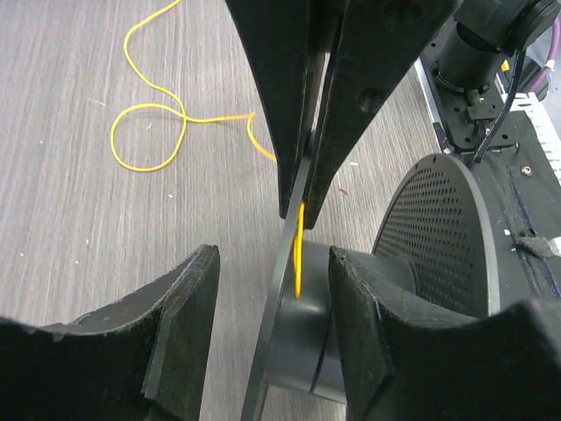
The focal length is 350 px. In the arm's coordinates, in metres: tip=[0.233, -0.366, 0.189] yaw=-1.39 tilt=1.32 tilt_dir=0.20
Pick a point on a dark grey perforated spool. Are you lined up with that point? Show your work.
Dark grey perforated spool: at (435, 225)
Going straight down, the gripper lands at: (289, 315)
Gap right in the image ≈ 0.071 m
Gap up in the image ≈ 0.011 m
Image right, in the arm's axes = (cos(yaw), sin(yaw)) = (cos(-1.39), sin(-1.39)) = (0.180, -0.984)
Image up, in the arm's axes = (-sin(yaw), cos(yaw)) = (0.984, 0.180)
Move = gap right × image right + gap up × image up = 0.071 × (0.180, -0.984) + 0.011 × (0.984, 0.180) = (0.024, -0.068) m
Goal = tip + move = (0.233, -0.366) + (0.024, -0.068) = (0.257, -0.434) m
Distance to move = √(0.024² + (-0.068)²) = 0.072 m
Lined up (within 0.02 m)? 0.072 ≥ 0.02, so no
